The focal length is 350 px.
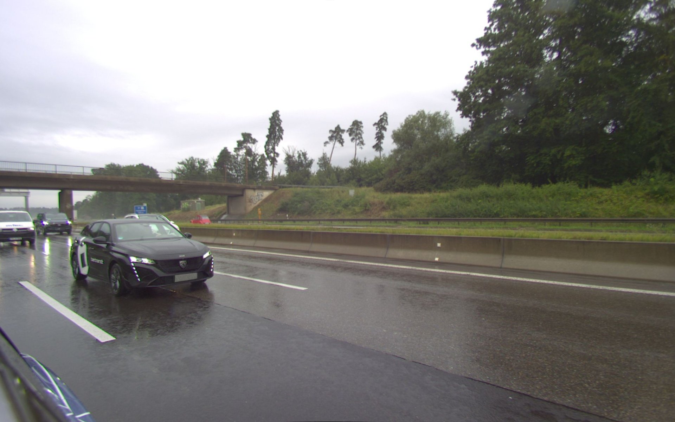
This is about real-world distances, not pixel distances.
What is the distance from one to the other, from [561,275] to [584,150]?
1317 inches

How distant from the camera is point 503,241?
9.13 m

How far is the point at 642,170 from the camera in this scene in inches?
1317

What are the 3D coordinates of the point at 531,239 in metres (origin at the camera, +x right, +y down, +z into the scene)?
(4.96, 0.72, 8.75)

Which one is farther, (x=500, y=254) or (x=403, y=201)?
(x=403, y=201)

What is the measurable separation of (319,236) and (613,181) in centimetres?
3731

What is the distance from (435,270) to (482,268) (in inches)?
50.9

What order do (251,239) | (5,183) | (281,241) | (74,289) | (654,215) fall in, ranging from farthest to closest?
1. (5,183)
2. (654,215)
3. (251,239)
4. (281,241)
5. (74,289)

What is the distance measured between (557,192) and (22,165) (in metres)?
54.7

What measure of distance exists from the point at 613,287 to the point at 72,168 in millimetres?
50649

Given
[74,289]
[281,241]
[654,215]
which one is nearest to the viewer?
[74,289]

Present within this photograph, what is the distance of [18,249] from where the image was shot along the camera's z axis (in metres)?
17.9

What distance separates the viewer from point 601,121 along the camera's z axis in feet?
112

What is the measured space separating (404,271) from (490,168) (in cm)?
3712

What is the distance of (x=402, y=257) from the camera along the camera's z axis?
35.7 ft

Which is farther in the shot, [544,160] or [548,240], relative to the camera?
[544,160]

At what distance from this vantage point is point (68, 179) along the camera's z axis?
135 feet

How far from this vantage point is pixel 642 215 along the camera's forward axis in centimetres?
2659

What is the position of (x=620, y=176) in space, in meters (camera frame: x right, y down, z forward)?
(30.13, -3.44, 36.64)

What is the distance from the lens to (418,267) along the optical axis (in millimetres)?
10455

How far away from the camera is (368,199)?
50422mm

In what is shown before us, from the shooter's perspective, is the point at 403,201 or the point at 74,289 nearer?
the point at 74,289

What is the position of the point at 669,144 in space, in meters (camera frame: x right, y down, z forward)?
(30.09, -5.71, 31.26)
